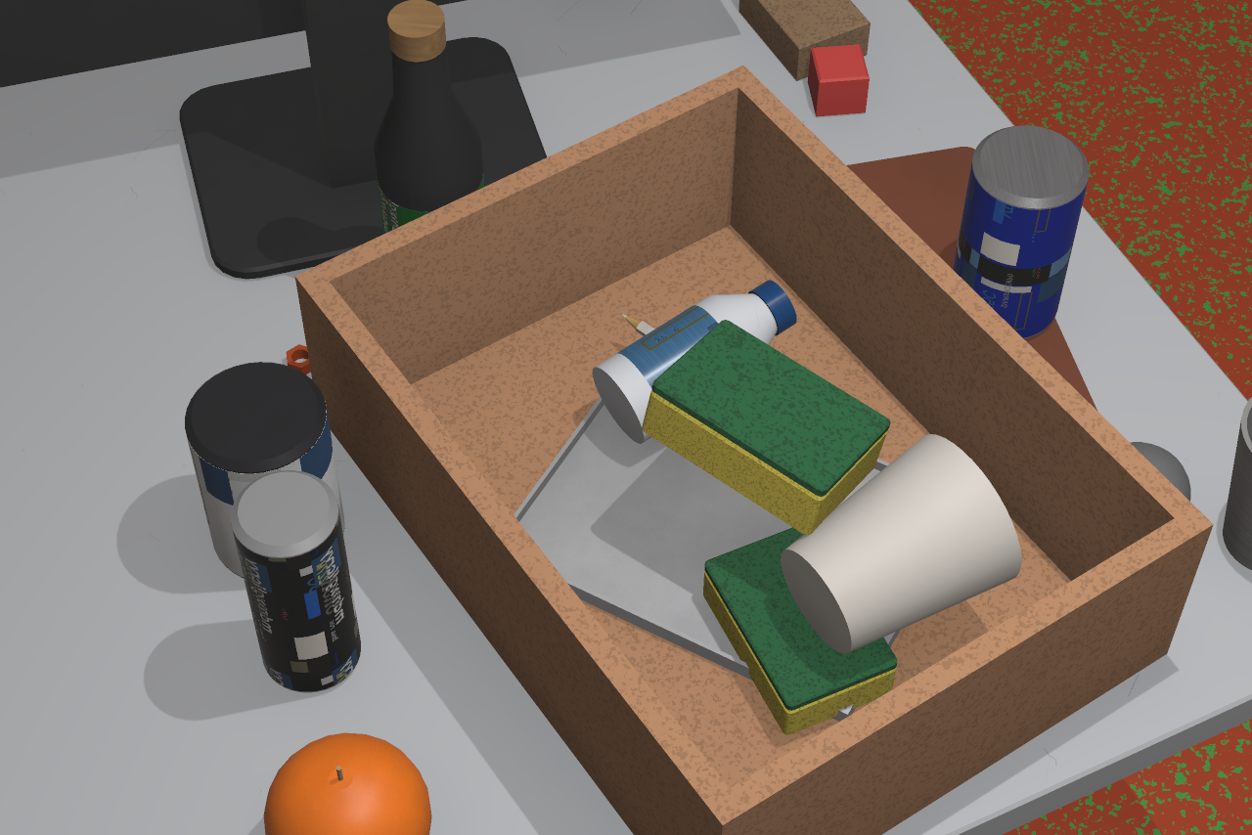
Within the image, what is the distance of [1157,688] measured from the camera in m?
1.20

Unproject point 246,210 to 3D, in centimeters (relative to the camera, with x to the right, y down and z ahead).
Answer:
(-23.6, -12.9, 140.0)

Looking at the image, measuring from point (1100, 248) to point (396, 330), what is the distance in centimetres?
44.5

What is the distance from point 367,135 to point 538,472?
254 millimetres

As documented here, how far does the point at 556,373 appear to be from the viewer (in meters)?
1.33

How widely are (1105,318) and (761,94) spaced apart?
0.25 metres

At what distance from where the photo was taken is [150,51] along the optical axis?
4.334ft

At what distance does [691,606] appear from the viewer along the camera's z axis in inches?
48.14

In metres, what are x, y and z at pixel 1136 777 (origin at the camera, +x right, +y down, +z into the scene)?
(0.425, 0.300, 1.872)

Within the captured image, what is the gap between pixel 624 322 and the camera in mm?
1353

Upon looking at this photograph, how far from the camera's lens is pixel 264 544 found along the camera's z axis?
3.584ft

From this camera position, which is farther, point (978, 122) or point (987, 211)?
point (978, 122)

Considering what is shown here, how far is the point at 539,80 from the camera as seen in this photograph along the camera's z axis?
1489 mm

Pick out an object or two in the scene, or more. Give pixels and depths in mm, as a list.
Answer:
- can [1021,223]: 1265 mm
- nut [297,355]: 1336 mm

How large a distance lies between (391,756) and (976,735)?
29.2cm

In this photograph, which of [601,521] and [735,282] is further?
[735,282]

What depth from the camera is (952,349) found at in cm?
123.5

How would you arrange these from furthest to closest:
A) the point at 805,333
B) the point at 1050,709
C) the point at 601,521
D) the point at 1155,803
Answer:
the point at 1155,803
the point at 805,333
the point at 601,521
the point at 1050,709
